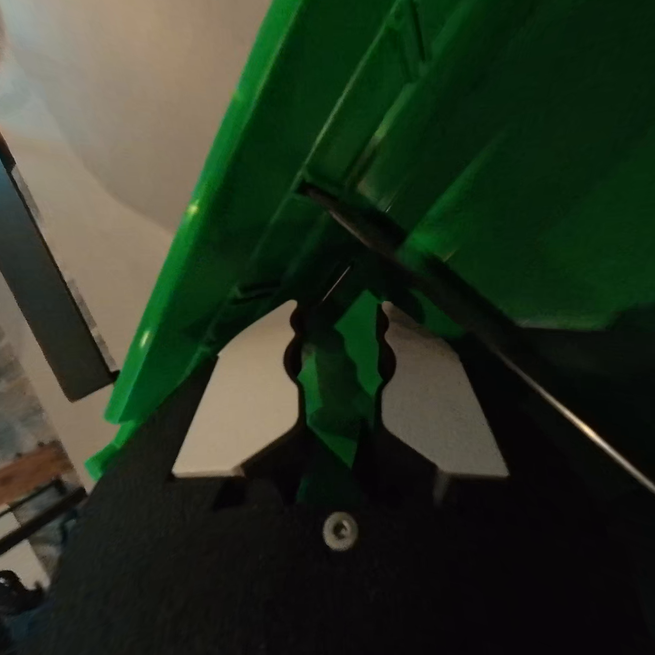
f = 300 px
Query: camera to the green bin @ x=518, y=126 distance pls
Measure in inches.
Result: around 4.9 in
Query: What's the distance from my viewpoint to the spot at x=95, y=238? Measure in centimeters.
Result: around 25.6 cm
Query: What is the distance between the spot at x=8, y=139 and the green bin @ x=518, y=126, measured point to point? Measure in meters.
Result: around 0.401 m
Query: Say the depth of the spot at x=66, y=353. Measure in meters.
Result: around 0.319 m
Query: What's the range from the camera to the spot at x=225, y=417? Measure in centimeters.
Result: around 7.5 cm
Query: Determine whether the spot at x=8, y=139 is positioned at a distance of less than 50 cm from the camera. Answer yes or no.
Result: yes
